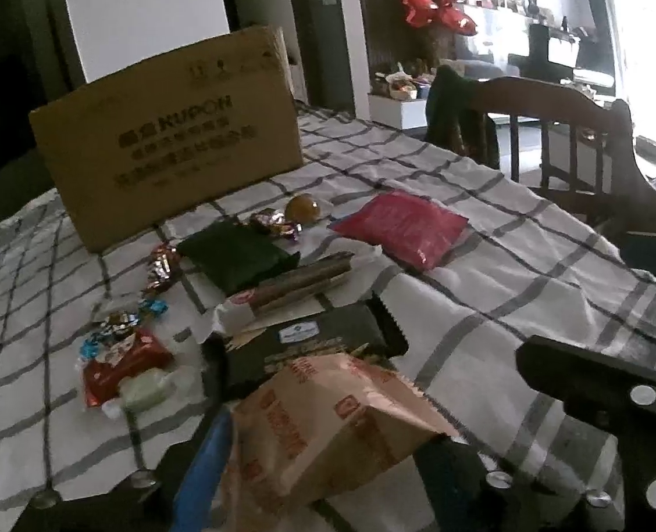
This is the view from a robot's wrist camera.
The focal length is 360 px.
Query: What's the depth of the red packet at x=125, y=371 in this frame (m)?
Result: 0.151
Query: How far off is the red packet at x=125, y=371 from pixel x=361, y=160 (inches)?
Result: 11.1
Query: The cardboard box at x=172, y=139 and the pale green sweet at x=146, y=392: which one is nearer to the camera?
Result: pale green sweet
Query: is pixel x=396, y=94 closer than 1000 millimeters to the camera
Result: No
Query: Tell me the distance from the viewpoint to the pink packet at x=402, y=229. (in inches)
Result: 8.4
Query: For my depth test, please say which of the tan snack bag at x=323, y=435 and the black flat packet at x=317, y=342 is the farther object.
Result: black flat packet
